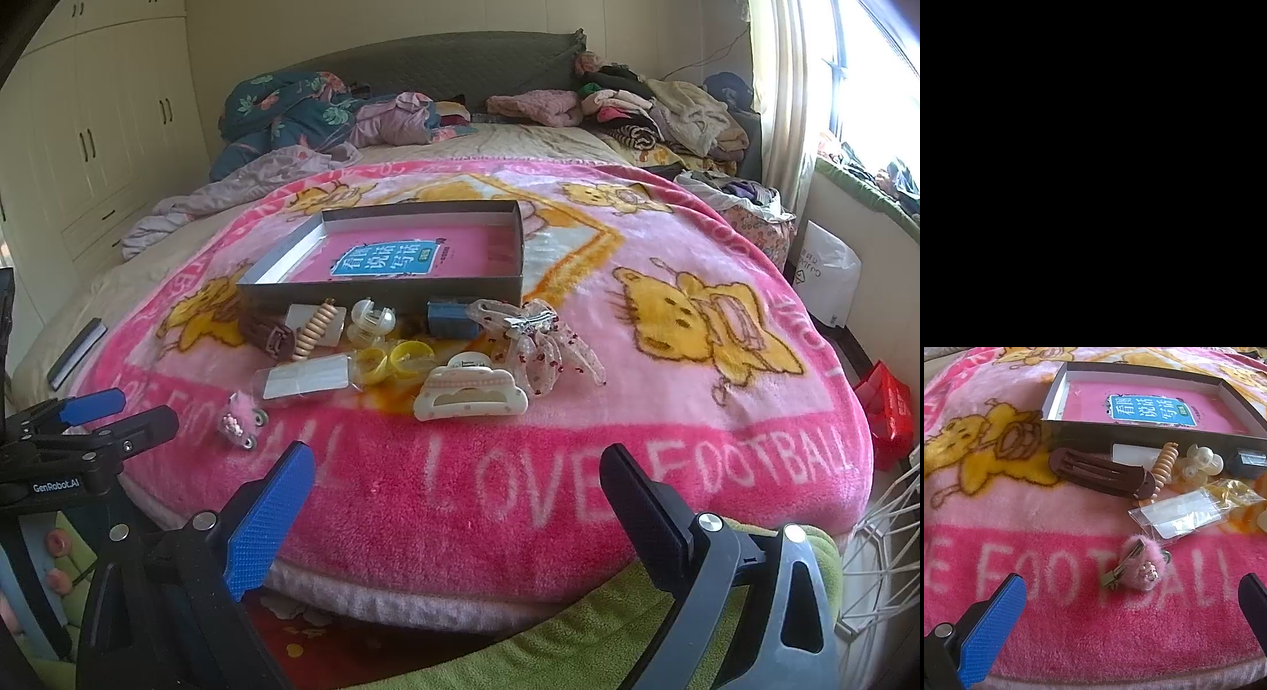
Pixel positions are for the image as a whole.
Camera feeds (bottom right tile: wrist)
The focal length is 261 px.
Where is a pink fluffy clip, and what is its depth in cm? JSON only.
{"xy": [1137, 568], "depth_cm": 17.9}
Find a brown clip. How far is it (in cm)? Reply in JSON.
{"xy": [1104, 475], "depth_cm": 24.9}
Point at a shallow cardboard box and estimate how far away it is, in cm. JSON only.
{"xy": [1160, 433], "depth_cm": 26.8}
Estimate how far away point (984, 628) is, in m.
0.071
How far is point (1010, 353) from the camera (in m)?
0.531
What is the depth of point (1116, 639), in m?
0.179
